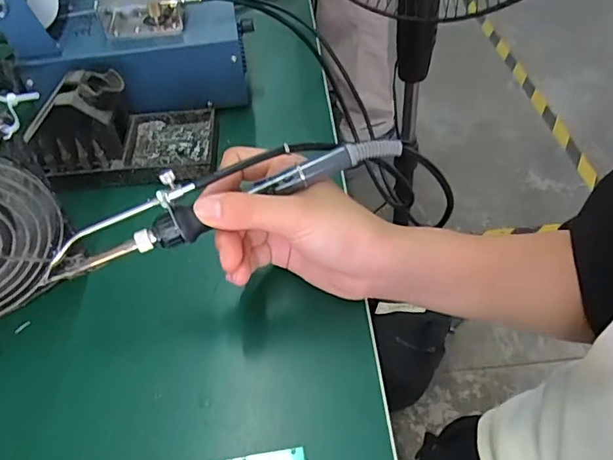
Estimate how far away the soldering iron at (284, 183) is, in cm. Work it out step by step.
Edges: (53, 268), (400, 141)
True size parallel to the image plane: about 20.5 cm
Size in pixels = sqrt((400 - 53)^2 + (268 - 141)^2) = 370 px
Focal length: about 510 px
Distance from the camera = focal length * true size / size in pixels = 510 * 20.5 / 370 = 28.3 cm
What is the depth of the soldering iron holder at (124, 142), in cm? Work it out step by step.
Edges: (22, 136), (217, 122)
True size parallel to the image plane: about 15.3 cm
Size in pixels = sqrt((217 - 22)^2 + (136 - 122)^2) = 196 px
Distance from the camera = focal length * true size / size in pixels = 510 * 15.3 / 196 = 39.8 cm
